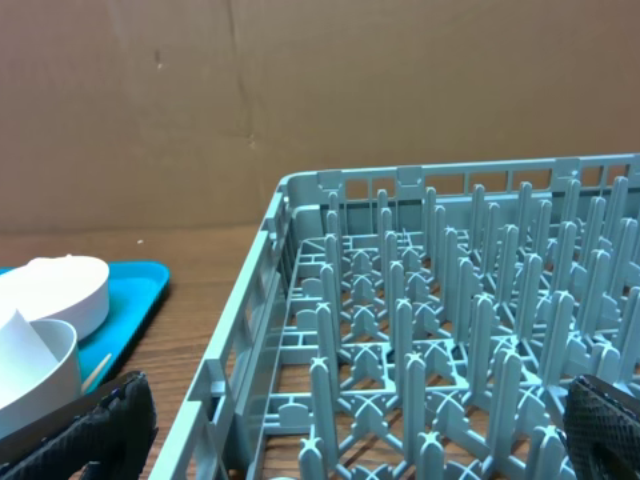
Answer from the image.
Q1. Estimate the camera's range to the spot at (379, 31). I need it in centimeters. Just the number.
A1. 52

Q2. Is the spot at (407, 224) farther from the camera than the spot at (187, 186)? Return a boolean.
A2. false

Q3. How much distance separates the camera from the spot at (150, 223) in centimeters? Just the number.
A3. 65

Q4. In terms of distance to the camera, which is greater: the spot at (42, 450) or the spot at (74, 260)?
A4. spot at (74, 260)

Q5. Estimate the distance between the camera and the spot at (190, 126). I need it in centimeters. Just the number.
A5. 59

